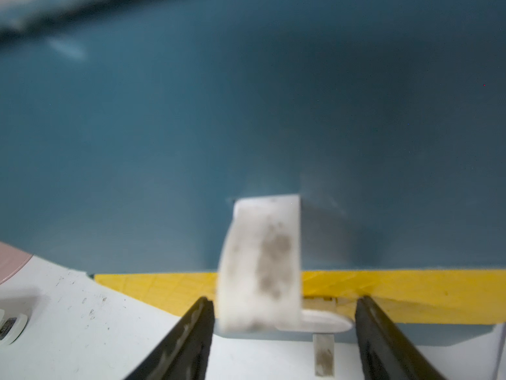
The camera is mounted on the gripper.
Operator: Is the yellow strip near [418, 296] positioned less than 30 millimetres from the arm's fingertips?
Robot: nope
